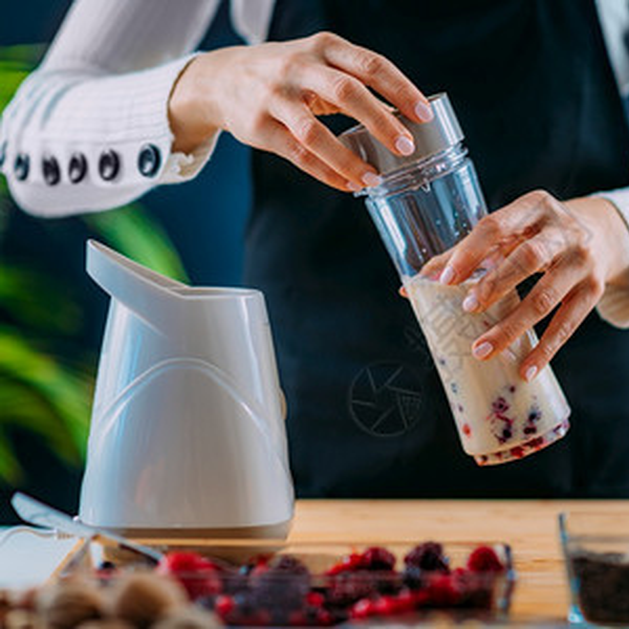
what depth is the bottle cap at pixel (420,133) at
114.9 centimetres
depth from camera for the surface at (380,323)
162.2 centimetres
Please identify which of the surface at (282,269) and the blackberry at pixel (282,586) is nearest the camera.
The blackberry at pixel (282,586)
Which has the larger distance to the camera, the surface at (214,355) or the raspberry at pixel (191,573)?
The surface at (214,355)
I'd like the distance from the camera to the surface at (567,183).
162.8 centimetres
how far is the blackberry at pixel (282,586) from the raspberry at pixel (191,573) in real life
5.0 centimetres
